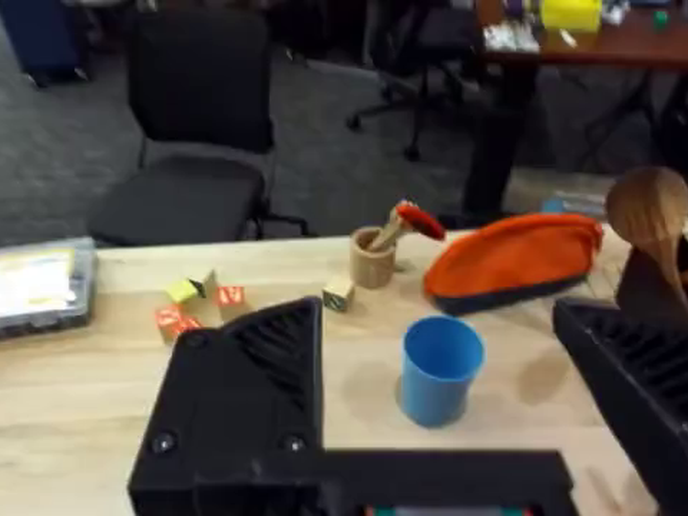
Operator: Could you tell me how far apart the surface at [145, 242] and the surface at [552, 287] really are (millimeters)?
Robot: 1036
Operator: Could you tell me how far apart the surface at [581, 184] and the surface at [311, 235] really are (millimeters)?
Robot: 1117
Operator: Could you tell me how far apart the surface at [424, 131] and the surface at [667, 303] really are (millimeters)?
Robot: 2266
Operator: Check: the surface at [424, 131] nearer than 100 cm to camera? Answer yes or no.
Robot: No.
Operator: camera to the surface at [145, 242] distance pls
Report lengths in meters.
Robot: 1.347
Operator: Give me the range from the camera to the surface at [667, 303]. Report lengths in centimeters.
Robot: 54.0
